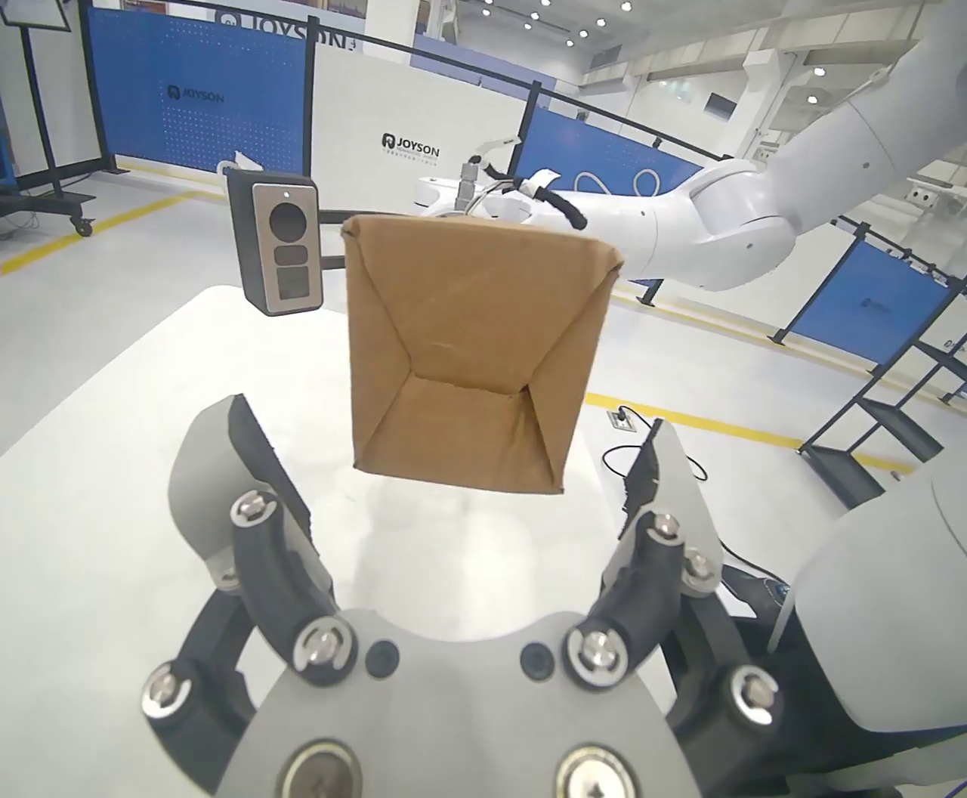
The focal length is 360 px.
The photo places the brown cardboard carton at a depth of four inches.
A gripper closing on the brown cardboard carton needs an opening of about three inches.
